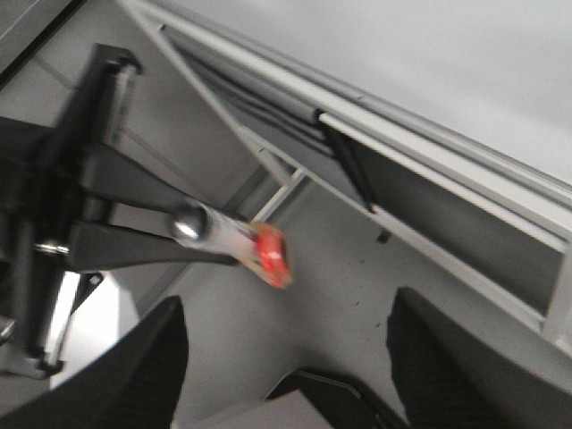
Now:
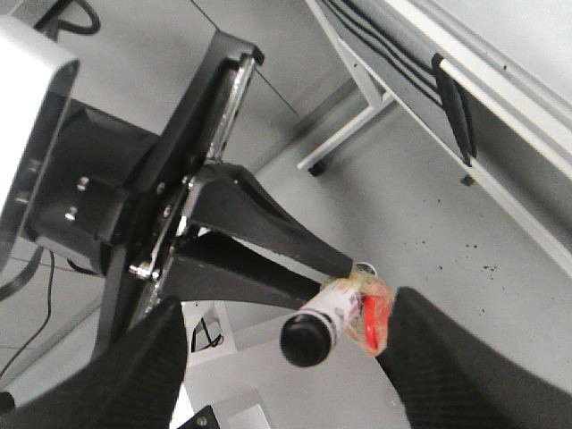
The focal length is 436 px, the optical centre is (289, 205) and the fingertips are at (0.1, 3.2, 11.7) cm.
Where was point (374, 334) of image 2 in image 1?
[269, 259]
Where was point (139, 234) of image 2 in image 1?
[45, 214]
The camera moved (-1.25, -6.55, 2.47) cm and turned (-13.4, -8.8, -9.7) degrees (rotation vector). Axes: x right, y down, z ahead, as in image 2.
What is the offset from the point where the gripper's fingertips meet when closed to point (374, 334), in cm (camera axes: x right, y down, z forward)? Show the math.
Match in image 1: (269, 259)
Lens distortion: small
With the camera's turn undone = (269, 259) rotated by (13.4, 8.8, 9.7) degrees = (336, 158)
Shift in y = 158 - 334 = -176 px
Pixels from centre = 158 - 205 = -47 px
Depth = (focal length * move down - pixels from centre * move ahead) / shift = (436 * (-6.55) - (-47) * 2.47) / (-176) = (-2855.8 - (-116.09)) / (-176) = -2739.71 / (-176) = 15.6 cm
Right of the camera = (x - centre x) * depth / focal length = (374 - 289) * 15.6 / 436 = 3.0 cm
Down from the camera = (y - centre y) * depth / focal length = (334 - 205) * 15.6 / 436 = 4.6 cm
Offset = (right, down, depth) - fingertips = (3.0, 4.6, 15.6) - (0.1, 3.2, 11.7) = (2.9, 1.4, 3.9) cm
Between the fingers? no
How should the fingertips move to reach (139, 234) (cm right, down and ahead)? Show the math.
Match in image 1: (45, 214)
Lens distortion: small
With the camera's turn undone = (45, 214) rotated by (13.4, 8.8, 9.7) degrees = (131, 79)
Shift in y = 79 - 234 = -155 px
Pixels from centre = 79 - 205 = -126 px
Depth = (focal length * move down - pixels from centre * move ahead) / shift = (436 * (-6.55) - (-126) * 2.47) / (-155) = (-2855.8 - (-311.22)) / (-155) = -2544.58 / (-155) = 16.4 cm
Right of the camera = (x - centre x) * depth / focal length = (139 - 289) * 16.4 / 436 = -5.6 cm
Down from the camera = (y - centre y) * depth / focal length = (234 - 205) * 16.4 / 436 = 1.1 cm
Offset = (right, down, depth) - fingertips = (-5.6, 1.1, 16.4) - (0.1, 3.2, 11.7) = (-5.7, -2.1, 4.7) cm
Between the fingers? no
